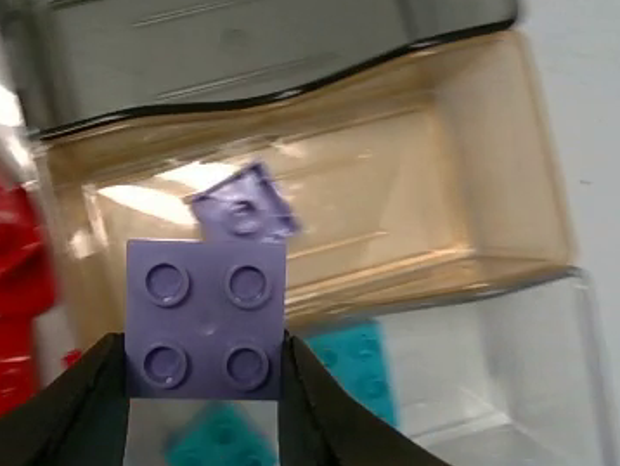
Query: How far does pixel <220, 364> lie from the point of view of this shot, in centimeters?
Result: 13.3
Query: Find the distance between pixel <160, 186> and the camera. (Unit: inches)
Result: 10.6
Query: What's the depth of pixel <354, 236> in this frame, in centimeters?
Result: 28.3
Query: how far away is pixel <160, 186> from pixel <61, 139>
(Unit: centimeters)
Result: 7.1
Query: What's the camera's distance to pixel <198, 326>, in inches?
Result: 5.3
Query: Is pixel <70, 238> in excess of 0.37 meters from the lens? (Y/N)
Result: N
